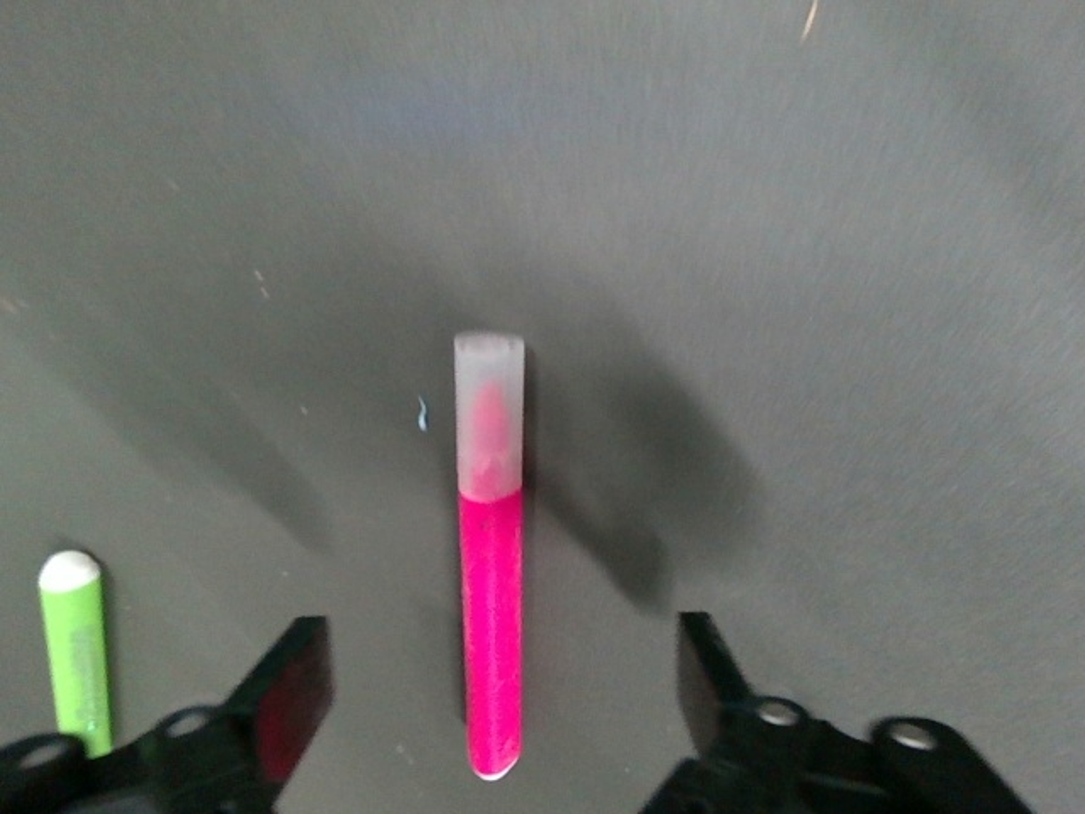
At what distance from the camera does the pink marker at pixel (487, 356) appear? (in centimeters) 14.4 centimeters.
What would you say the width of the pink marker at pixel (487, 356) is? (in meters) 0.014 meters.
